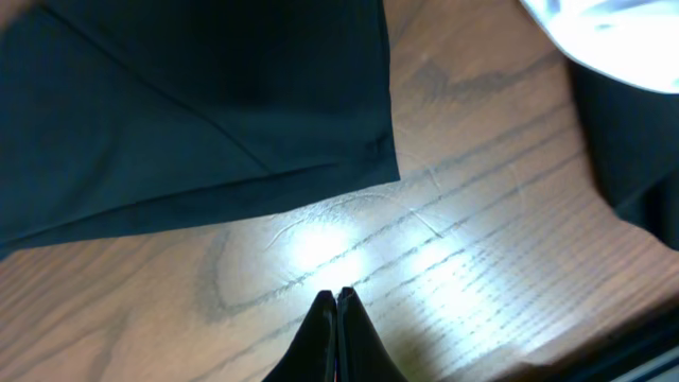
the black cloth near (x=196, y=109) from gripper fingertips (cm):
11.9
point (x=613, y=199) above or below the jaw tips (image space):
above
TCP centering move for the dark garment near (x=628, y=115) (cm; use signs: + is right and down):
12.5, -3.9
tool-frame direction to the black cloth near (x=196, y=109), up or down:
up
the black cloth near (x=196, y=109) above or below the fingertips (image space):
above
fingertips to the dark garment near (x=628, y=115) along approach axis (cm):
7.5
